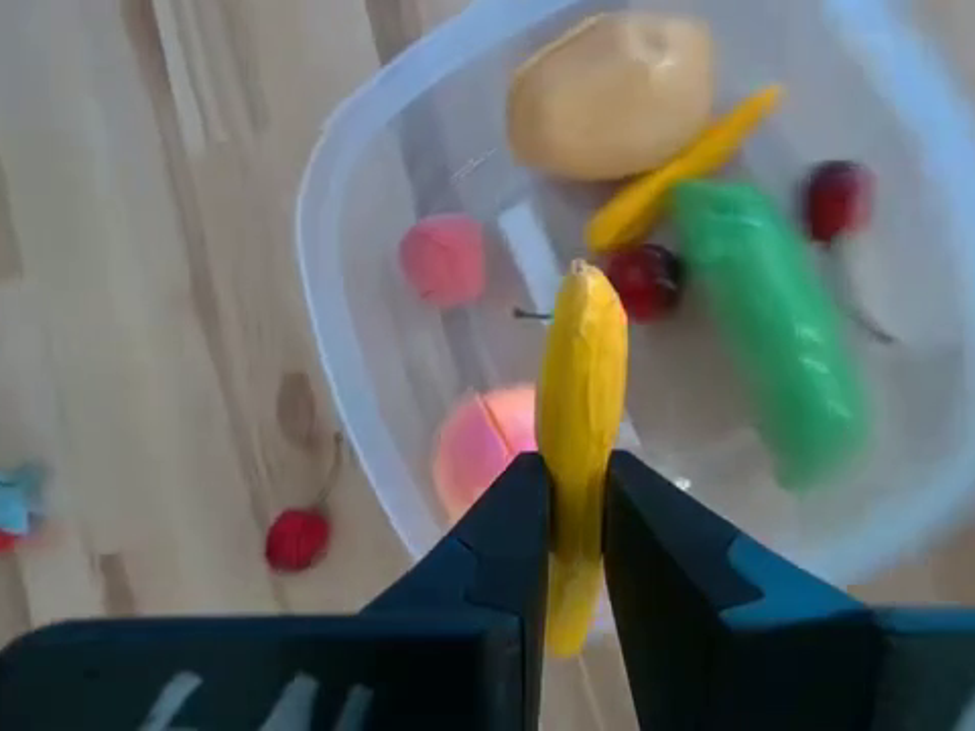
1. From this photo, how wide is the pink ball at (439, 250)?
29 mm
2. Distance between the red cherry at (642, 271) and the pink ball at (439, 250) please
69 mm
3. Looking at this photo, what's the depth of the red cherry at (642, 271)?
201 mm
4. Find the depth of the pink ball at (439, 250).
223 mm
